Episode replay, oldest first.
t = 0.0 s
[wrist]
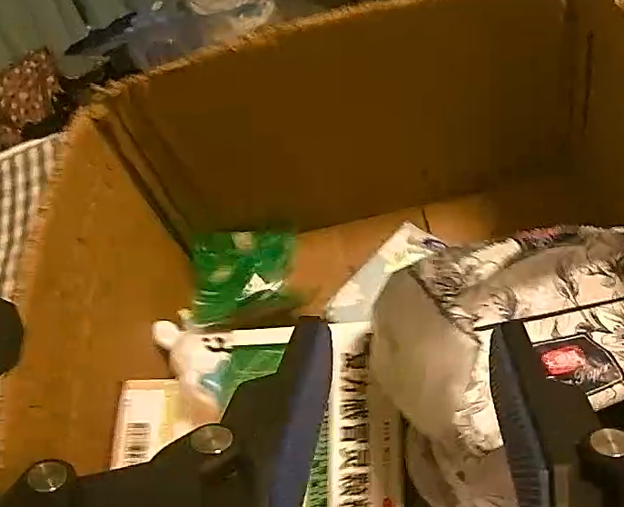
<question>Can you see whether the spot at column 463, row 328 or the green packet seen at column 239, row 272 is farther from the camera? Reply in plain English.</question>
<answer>The green packet seen at column 239, row 272 lies farther out.</answer>
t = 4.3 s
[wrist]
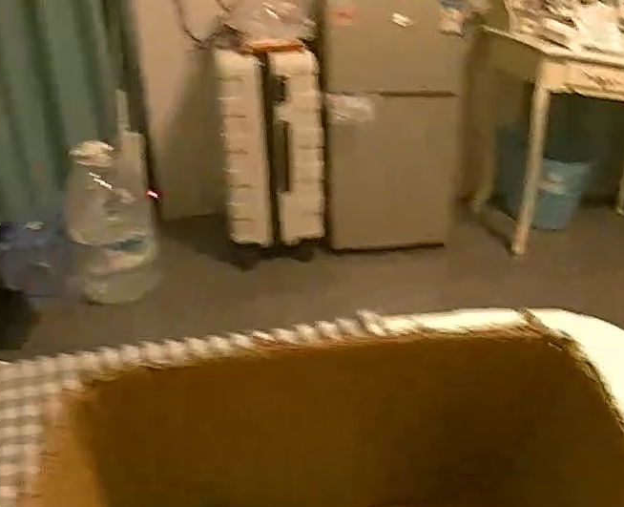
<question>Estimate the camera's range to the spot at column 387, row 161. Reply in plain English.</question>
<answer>Around 166.2 centimetres.</answer>
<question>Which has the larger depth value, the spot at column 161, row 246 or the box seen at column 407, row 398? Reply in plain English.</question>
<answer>That would be the spot at column 161, row 246.</answer>
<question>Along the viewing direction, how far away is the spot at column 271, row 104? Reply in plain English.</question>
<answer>152.6 centimetres.</answer>
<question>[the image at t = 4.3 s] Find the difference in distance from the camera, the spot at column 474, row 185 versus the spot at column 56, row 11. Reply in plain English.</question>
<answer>Around 35.3 centimetres, I think.</answer>
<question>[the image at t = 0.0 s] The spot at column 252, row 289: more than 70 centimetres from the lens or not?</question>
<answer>No</answer>
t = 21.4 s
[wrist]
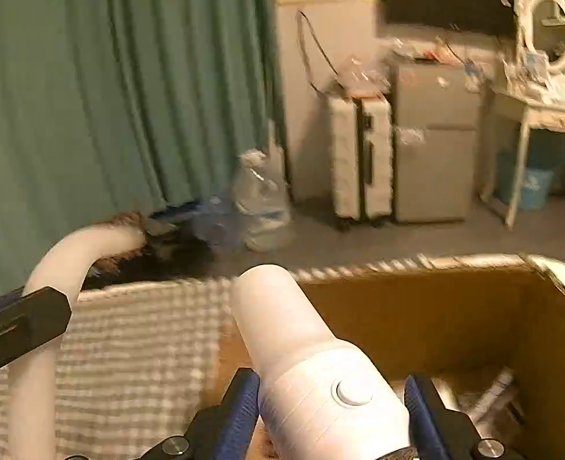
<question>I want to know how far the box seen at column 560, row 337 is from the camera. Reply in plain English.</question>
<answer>Approximately 20.7 centimetres.</answer>
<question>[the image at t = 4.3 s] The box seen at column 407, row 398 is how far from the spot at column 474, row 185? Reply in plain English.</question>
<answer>Around 183.8 centimetres.</answer>
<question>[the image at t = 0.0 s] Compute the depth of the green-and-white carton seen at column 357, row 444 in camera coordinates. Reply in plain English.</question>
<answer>Maybe 19.8 centimetres.</answer>
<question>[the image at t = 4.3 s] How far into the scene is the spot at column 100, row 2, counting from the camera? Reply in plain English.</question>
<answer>I'd say 169.4 centimetres.</answer>
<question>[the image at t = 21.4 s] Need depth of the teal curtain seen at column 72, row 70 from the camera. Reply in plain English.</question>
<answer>About 138.4 centimetres.</answer>
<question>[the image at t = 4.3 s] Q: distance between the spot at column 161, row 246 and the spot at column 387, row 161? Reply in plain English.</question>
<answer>My estimate is 75.5 centimetres.</answer>
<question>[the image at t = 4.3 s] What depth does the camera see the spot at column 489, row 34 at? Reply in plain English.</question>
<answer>I'd say 176.0 centimetres.</answer>
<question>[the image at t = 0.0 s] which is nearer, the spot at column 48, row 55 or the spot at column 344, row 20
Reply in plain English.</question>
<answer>The spot at column 344, row 20, by the look of it.</answer>
